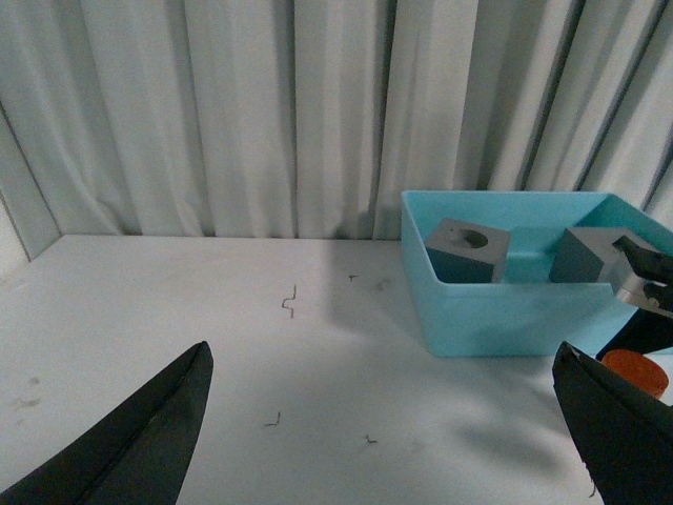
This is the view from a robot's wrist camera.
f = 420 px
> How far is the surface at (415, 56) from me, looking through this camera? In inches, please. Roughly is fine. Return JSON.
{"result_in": 20}
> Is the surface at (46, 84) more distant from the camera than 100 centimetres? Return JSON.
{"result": false}
